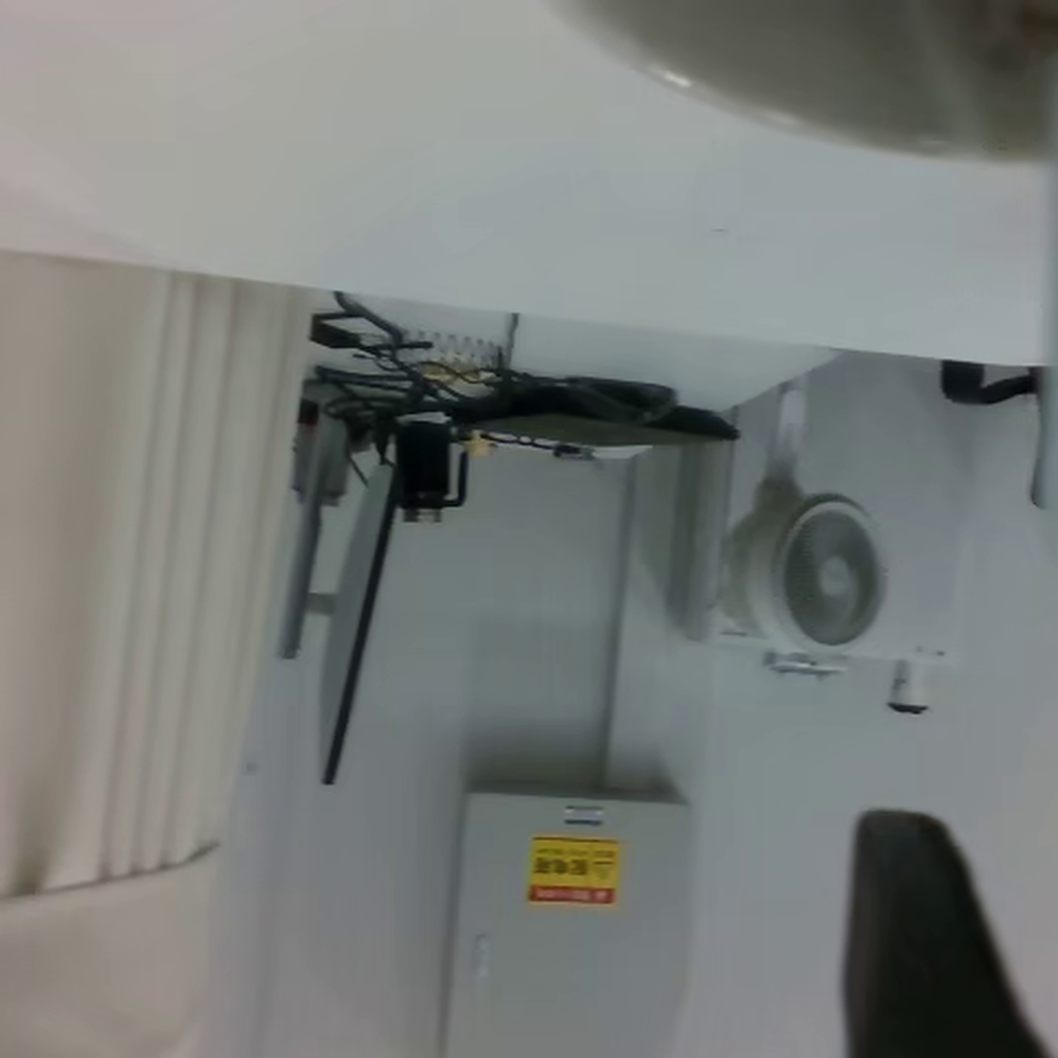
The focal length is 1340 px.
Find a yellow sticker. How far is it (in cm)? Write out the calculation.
Pixel: (571, 867)
Edge pixels: (527, 870), (618, 870)
Size in the image = 618 - 527 = 91 px
Physical size: about 16.1 cm
Distance from the camera = focal length * physical size / size in the image = 1340 * 16.1 / 91 = 237.1 cm
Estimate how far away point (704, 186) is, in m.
0.470
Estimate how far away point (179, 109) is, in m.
0.431
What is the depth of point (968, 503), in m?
2.548
